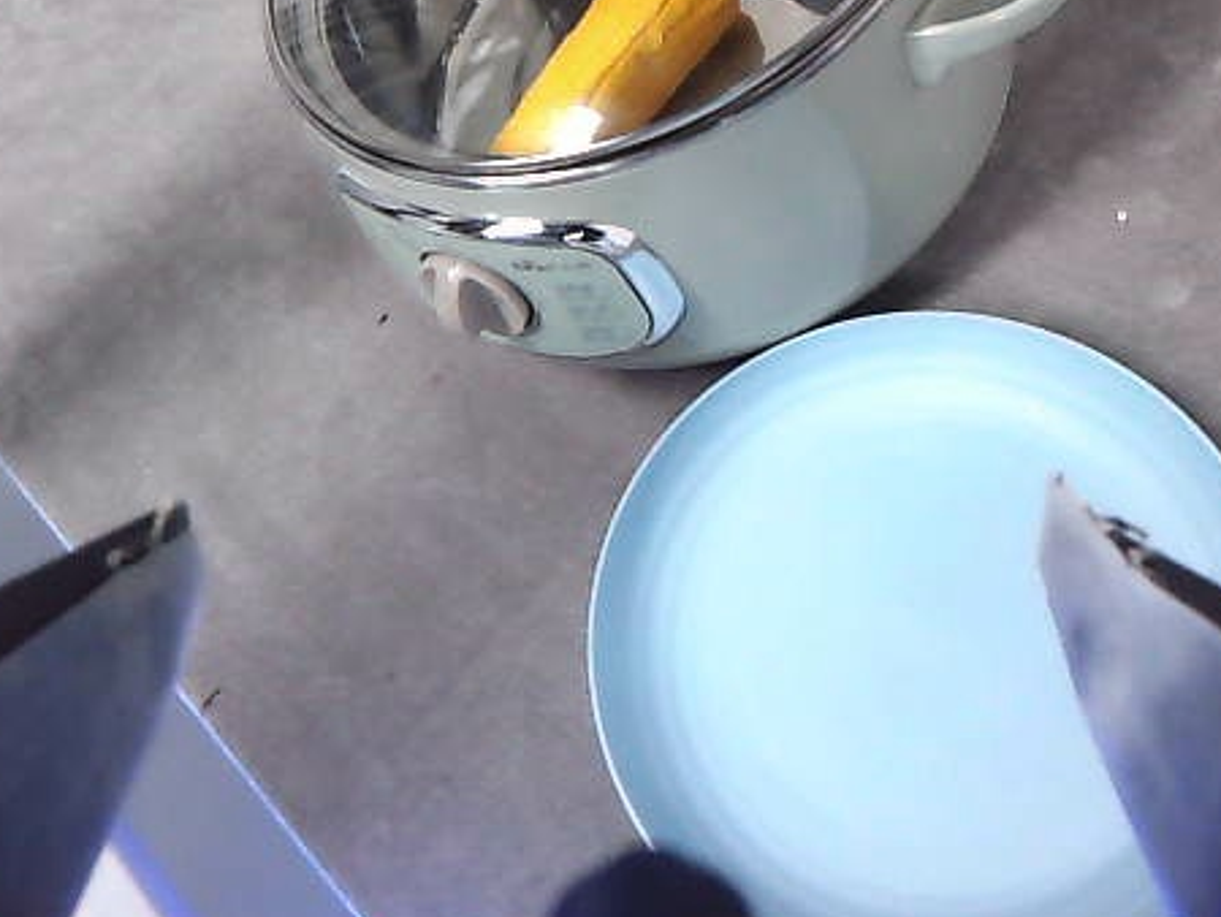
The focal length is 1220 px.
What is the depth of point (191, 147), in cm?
60.2
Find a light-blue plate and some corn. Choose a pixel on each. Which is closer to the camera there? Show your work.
Light-blue plate: at (837, 709), depth ≈ 8.7 cm
Corn: at (660, 12), depth ≈ 42.5 cm
Comparison: 8.7 < 42.5
Closer: light-blue plate
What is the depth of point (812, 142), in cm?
34.8
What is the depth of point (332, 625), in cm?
44.4
